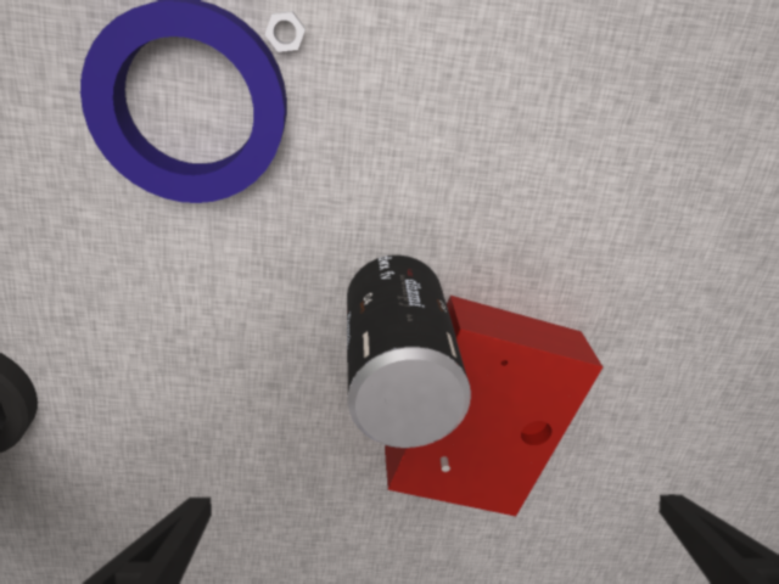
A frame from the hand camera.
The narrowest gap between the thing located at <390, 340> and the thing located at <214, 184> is 9 cm.
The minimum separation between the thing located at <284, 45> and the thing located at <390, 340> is 14 cm.
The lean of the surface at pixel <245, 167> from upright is 90°.
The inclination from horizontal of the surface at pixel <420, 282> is 90°.
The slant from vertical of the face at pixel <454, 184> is 90°.
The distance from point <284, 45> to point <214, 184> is 9 cm.
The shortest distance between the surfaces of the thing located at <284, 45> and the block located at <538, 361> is 19 cm.
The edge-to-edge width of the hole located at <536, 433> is 2 cm.
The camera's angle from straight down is 28°.
